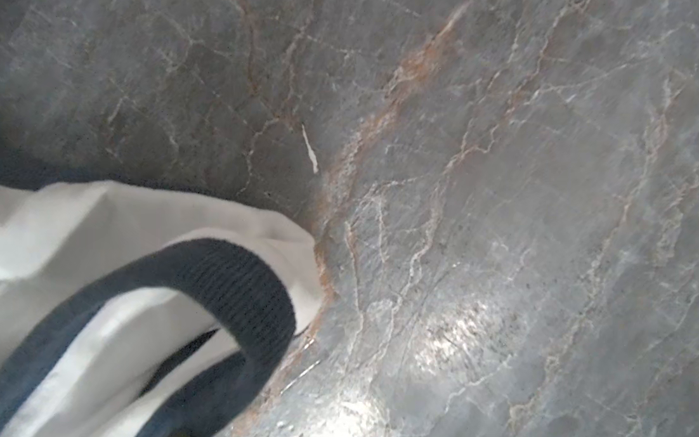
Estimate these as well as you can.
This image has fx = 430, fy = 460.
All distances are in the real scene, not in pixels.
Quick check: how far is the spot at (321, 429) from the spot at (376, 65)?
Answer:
They're about 12.7cm apart.
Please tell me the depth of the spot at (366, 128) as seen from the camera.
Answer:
The camera is 14.7cm from the spot at (366, 128).
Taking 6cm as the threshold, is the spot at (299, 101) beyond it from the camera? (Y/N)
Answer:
Y
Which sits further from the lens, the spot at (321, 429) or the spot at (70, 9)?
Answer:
That would be the spot at (321, 429).
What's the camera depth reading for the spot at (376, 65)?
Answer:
14.4cm from the camera.
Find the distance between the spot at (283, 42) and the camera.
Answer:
Approximately 14.0cm.
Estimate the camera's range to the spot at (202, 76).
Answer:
About 14.0cm.
